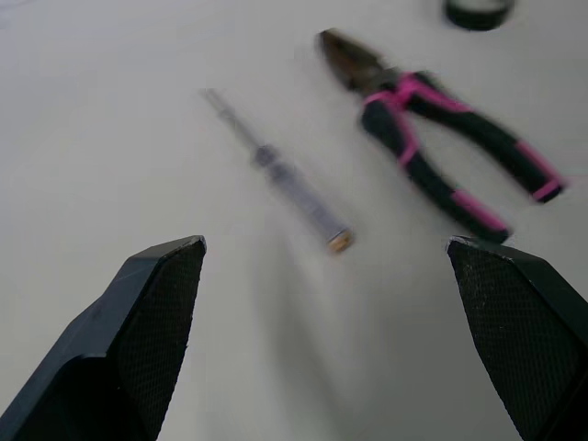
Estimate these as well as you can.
Which of these two is further from the camera: the surface at 480,160, the surface at 559,294?
surface at 480,160
Not the pixel distance, the real one: how far is the surface at 292,288 from the surface at 361,418? In centimetres, please. Just the number.
6
Less than 26 cm from the camera: is that where the surface at 273,220 is?
Yes
If I'm looking through this camera, how far away is the surface at 486,180? In centimetres, please. Just the number.
18
Guess how far the surface at 361,418 is from the lens. In centimetres, please. Just the number.
14
